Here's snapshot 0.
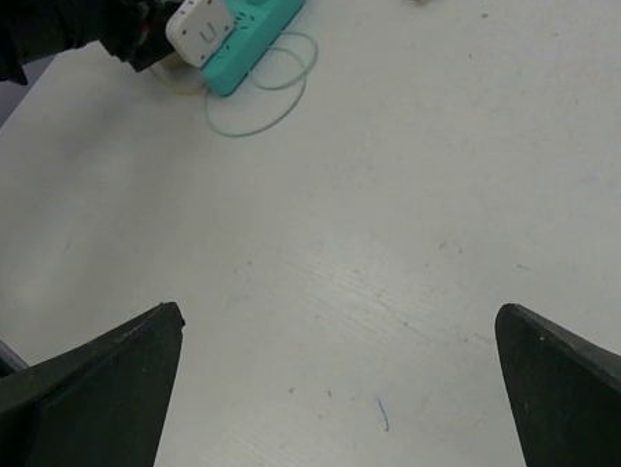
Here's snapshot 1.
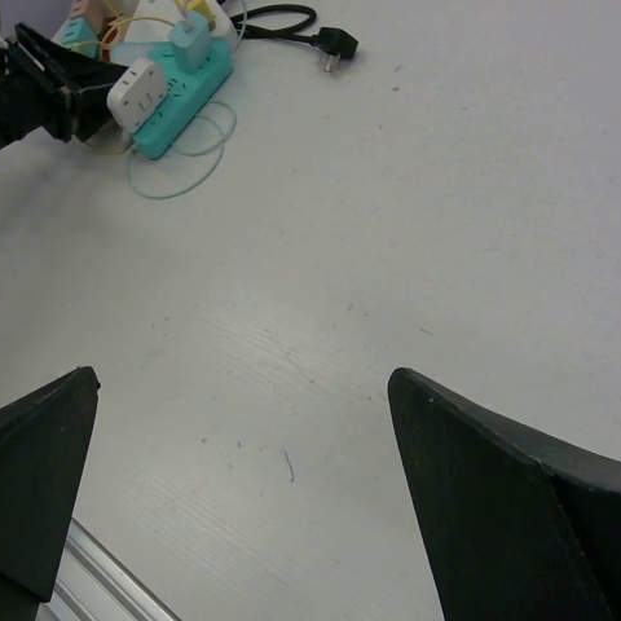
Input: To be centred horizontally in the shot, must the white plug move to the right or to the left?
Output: right
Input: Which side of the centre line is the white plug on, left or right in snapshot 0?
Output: left
